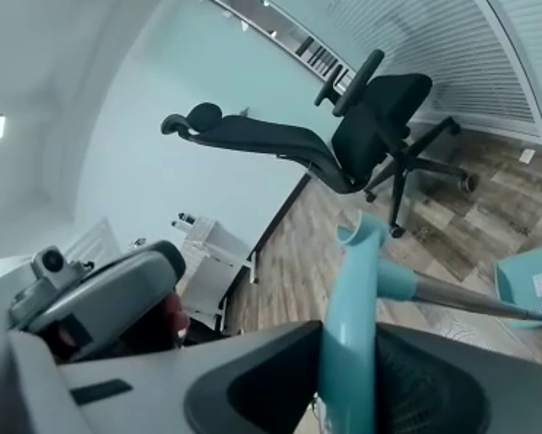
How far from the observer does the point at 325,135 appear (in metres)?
2.221

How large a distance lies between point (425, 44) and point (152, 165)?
2.622m

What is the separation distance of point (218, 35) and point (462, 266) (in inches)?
103.26

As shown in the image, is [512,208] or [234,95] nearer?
[512,208]

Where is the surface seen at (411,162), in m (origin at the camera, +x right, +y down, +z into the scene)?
(0.604, -0.248, 0.818)

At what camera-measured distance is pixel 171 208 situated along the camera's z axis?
262.2cm

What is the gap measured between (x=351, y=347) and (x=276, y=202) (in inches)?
98.63

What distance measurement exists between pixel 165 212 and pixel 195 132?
6.488ft

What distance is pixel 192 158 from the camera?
2385mm

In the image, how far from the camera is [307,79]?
1.983 meters

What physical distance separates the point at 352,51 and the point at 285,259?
1669 millimetres

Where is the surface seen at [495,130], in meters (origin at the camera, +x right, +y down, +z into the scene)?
(0.931, -0.394, 0.580)

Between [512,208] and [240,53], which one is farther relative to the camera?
[240,53]

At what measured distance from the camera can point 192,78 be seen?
80.43 inches

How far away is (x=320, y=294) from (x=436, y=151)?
106.4 cm

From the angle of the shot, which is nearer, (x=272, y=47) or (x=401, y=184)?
(x=401, y=184)

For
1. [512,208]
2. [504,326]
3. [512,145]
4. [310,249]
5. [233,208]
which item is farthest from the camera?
[233,208]

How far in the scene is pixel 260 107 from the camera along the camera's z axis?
213.5cm

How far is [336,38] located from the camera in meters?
0.996

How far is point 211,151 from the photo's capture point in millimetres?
2350

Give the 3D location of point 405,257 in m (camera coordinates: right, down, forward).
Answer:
(0.562, 0.183, 0.809)

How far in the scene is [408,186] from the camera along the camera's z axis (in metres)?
0.987

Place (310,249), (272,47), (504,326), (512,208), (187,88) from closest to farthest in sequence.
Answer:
(504,326) → (512,208) → (310,249) → (272,47) → (187,88)
